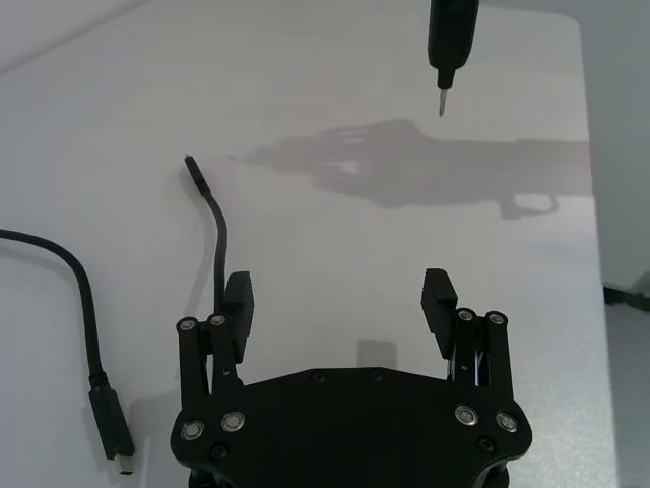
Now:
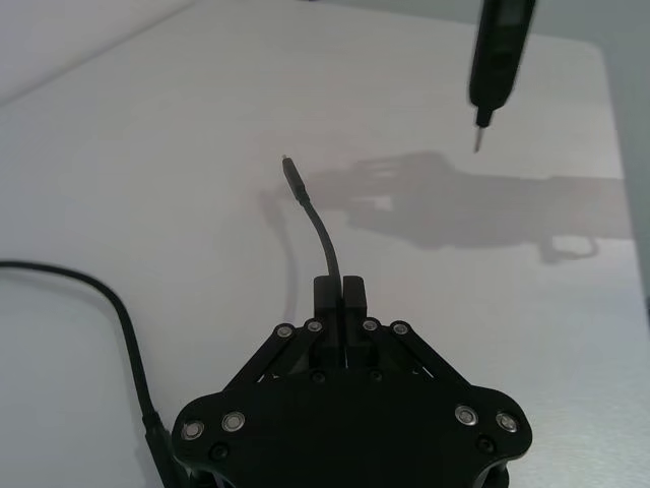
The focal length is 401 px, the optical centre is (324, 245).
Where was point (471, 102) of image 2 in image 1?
[432, 64]
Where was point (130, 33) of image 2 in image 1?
[110, 13]
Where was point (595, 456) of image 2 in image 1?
[539, 393]
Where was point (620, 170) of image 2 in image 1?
[587, 134]
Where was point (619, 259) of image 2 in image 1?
[577, 216]
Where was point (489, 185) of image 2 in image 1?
[455, 150]
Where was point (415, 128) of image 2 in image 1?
[387, 98]
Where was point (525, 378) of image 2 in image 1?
hidden
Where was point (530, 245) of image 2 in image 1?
[492, 204]
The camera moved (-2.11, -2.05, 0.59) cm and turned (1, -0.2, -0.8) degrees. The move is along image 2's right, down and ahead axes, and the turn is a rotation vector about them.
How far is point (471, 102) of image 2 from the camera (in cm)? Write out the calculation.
Same point in image 1: (432, 64)
Lens distortion: small
With the camera's turn undone = (432, 64) rotated by (-1, 0.2, 0.8) degrees = (435, 74)
Disparity in x = 435 − 471 = -36 px
Pixels from centre = 435 − 324 = 111 px
Depth = (focal length × move right − pixels from centre × move ahead) ÷ disparity = (401 × (-2.11) − 111 × 0.59) ÷ (-36) = (-846.11 − 65.49) ÷ (-36) = -911.6 ÷ (-36) = 25.3 cm
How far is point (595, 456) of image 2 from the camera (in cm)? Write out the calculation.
Same point in image 1: (539, 393)
Lens distortion: small
With the camera's turn undone = (539, 393) rotated by (-1, 0.2, 0.8) degrees = (540, 404)
Disparity in x = 540 − 595 = -55 px
Pixels from centre = 540 − 324 = 216 px
Depth = (focal length × move right − pixels from centre × move ahead) ÷ disparity = (401 × (-2.11) − 216 × 0.59) ÷ (-55) = (-846.11 − 127.44) ÷ (-55) = -973.55 ÷ (-55) = 17.7 cm
